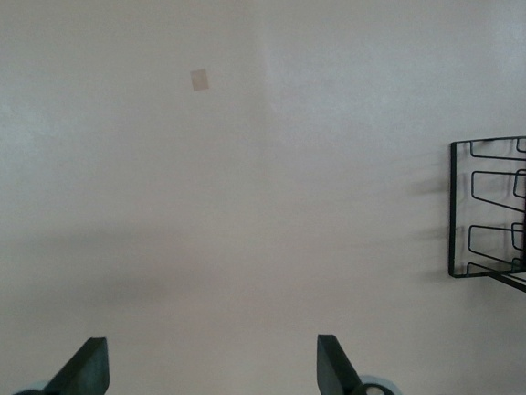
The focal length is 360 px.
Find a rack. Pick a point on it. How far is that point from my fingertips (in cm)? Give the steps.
Where the fingertips would meet: pixel (214, 342), depth ≈ 16.4 cm
Rack: pixel (488, 167), depth ≈ 57.3 cm
Forward = object depth − fingertip depth = 57.3 − 16.4 = 40.9 cm
Right of the fingertips ≈ 42.1 cm
Down from the fingertips ≈ -12.9 cm
Total distance = √(forward² + right² + down²) = √(40.9² + 42.1² + (-12.9)²) = 60.1 cm
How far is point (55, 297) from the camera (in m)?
0.582
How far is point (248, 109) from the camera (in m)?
0.548
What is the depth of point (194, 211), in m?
0.569
